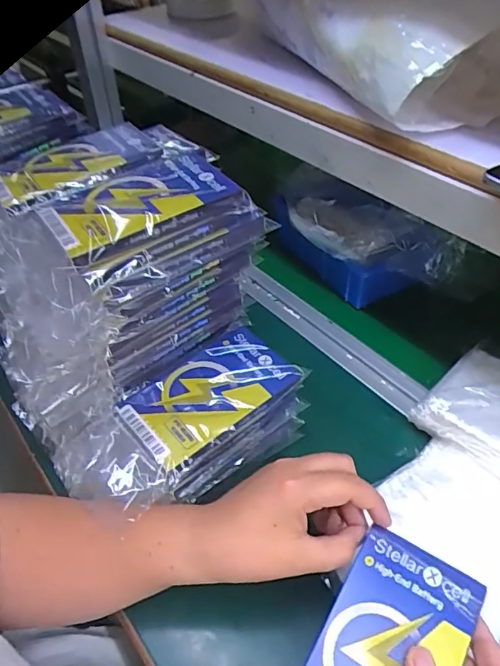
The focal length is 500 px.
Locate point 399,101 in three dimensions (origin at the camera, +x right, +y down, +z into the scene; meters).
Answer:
(0.108, -0.166, 0.359)

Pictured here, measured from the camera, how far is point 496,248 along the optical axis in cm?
36.9

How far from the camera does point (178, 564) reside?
12.89 inches

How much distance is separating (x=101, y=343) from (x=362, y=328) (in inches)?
13.49

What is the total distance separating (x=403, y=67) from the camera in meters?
0.357

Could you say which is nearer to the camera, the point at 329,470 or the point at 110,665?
the point at 329,470

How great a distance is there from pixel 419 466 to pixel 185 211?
291 mm

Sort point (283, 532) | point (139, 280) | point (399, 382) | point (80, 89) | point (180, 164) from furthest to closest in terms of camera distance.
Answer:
1. point (80, 89)
2. point (399, 382)
3. point (180, 164)
4. point (139, 280)
5. point (283, 532)

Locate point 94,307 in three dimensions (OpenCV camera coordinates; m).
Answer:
(-0.110, -0.018, 0.353)

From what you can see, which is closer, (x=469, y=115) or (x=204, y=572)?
(x=204, y=572)

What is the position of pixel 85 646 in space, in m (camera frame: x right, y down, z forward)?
(-0.148, 0.281, 0.447)

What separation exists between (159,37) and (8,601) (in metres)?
0.740

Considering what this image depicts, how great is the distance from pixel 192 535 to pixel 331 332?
1.051 ft

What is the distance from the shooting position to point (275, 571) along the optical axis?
32.3 centimetres

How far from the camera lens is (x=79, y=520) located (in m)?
0.353

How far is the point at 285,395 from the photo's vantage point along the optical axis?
42.5 cm

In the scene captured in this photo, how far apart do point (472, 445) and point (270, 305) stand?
0.295 meters

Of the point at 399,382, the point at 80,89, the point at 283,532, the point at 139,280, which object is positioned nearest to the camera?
the point at 283,532

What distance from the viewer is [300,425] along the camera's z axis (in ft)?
1.510

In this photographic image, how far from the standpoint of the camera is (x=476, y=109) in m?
0.425

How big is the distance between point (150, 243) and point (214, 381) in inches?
5.17

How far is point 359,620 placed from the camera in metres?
0.308
